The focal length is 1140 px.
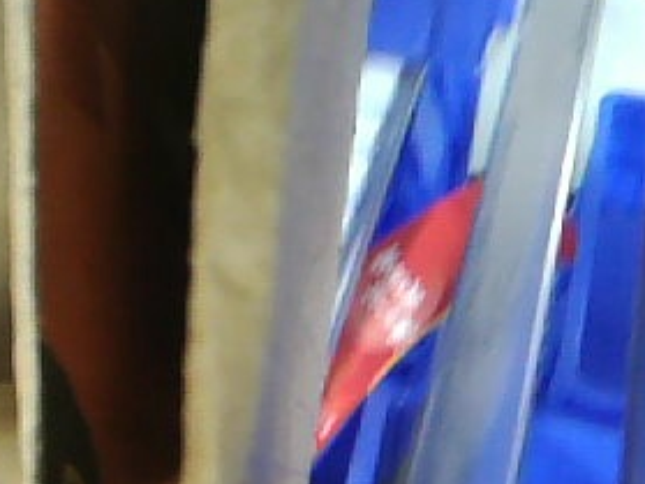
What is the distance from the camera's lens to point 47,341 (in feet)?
0.357

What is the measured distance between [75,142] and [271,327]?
4.0cm

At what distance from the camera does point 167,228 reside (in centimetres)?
15.7

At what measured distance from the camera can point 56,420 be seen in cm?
11.3

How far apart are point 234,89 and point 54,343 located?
38 millimetres

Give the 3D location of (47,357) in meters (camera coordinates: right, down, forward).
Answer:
(-0.027, 0.011, 0.109)

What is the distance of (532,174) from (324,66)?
393 mm

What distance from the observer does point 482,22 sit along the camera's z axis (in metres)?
0.672

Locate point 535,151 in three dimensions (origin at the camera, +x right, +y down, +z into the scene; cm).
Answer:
(8.8, -3.7, 49.4)

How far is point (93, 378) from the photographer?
4.67 inches

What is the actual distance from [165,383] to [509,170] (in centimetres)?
35.9

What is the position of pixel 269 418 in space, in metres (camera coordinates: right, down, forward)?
(-0.004, 0.014, 0.092)

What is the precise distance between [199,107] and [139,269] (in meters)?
0.053

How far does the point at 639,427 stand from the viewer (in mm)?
435

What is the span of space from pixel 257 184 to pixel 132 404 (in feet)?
0.190

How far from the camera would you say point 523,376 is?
1.400 feet

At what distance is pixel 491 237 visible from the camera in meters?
0.475

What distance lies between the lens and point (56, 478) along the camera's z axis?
0.118 m
